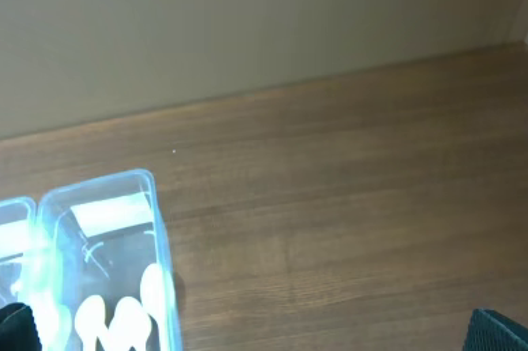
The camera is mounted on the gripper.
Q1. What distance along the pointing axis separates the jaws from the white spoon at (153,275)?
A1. 34.3 cm

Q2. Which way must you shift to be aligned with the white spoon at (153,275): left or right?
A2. left

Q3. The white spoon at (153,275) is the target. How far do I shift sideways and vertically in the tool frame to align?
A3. 11.6 cm left, then 25.9 cm down

